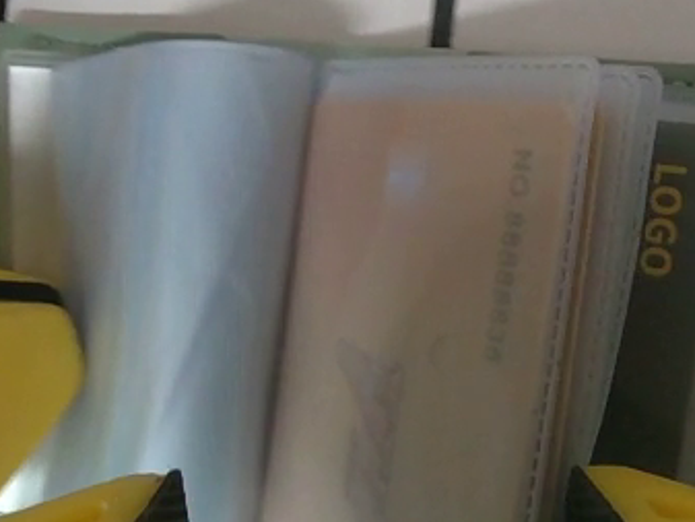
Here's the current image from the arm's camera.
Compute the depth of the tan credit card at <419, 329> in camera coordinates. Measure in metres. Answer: 0.107
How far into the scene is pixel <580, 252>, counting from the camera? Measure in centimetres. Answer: 9.6
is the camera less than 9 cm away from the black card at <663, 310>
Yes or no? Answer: no
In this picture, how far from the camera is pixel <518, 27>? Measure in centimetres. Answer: 12.5
